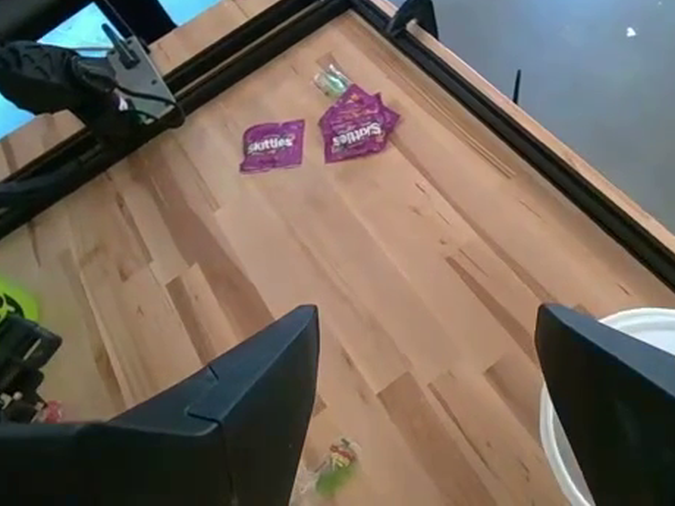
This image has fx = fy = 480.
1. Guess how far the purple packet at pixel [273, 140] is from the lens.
60.6 centimetres
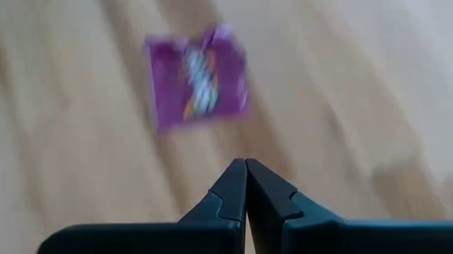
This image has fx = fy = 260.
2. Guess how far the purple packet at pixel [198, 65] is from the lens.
19.8 centimetres
